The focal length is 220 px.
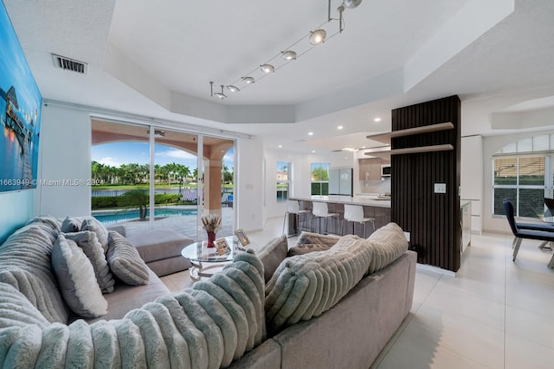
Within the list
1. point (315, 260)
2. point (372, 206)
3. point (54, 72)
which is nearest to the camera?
point (315, 260)

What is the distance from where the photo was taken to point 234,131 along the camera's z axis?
5306 millimetres

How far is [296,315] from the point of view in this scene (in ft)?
3.32

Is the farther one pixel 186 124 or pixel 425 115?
pixel 186 124

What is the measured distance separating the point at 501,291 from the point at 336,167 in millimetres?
6137

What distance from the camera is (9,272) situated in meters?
1.05

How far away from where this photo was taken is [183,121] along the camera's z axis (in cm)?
442

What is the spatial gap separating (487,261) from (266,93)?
461cm

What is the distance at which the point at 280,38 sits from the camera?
2360 millimetres

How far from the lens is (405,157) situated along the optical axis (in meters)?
3.57

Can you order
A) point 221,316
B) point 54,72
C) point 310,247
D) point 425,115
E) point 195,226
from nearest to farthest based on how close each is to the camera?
point 221,316, point 310,247, point 54,72, point 425,115, point 195,226

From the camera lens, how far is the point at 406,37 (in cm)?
234

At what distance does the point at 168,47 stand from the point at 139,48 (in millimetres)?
338

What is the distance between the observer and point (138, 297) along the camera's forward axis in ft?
5.63

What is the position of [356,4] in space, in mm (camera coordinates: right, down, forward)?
(643, -1461, 1799)

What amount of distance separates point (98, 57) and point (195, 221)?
11.9 feet

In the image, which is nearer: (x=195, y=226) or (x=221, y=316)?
(x=221, y=316)

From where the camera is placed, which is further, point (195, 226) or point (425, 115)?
point (195, 226)

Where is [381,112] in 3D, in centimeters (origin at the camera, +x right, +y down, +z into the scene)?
(177, -121, 377)

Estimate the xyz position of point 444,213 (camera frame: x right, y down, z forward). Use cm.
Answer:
(239, 41, 318)

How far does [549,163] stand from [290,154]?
666 centimetres

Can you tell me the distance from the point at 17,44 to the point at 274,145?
5782mm

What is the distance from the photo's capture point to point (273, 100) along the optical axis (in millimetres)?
4175
